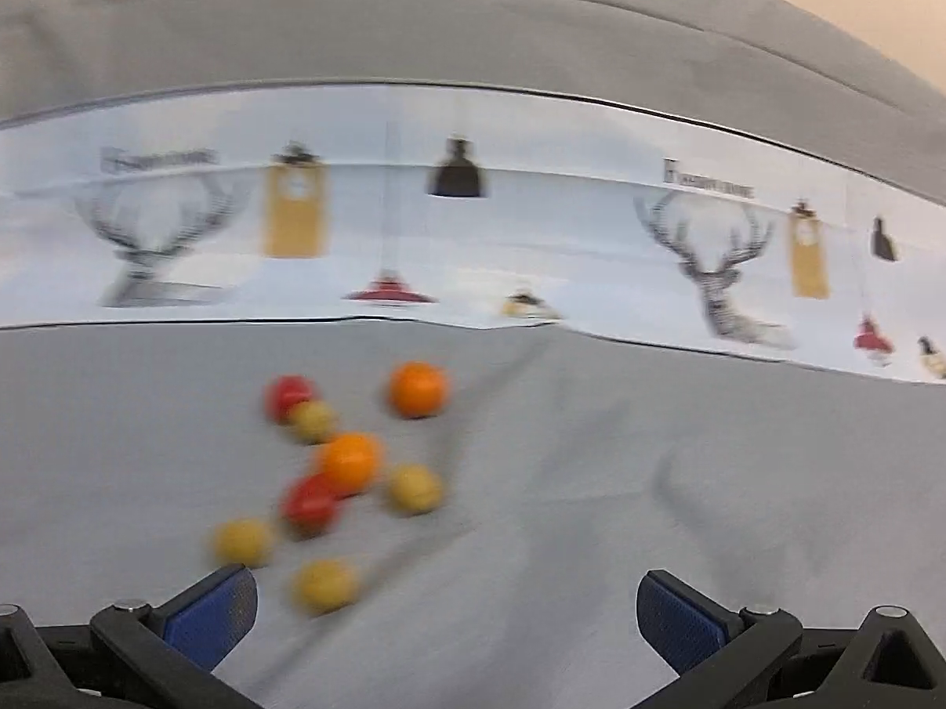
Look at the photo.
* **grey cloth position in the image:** (610,473)
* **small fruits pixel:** (342,489)
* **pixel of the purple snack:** No purple snack in view
